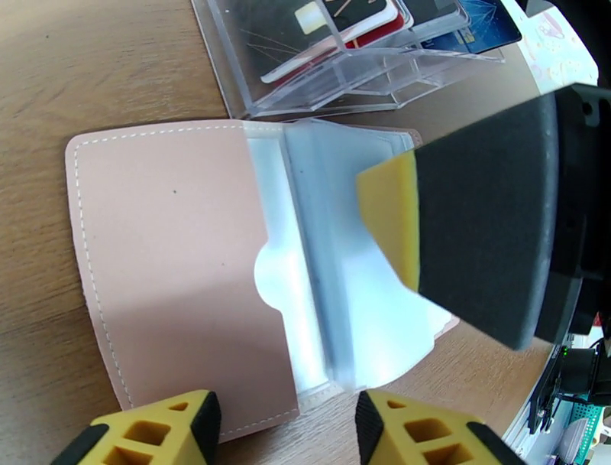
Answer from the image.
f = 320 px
### Turn this photo upside down. Is the gripper then to the left or right of the blue credit card located at (493,30)?
Right.

### Where, left or right, would the blue credit card located at (493,30) be in a top-bottom flipped copy of the picture?
Right.

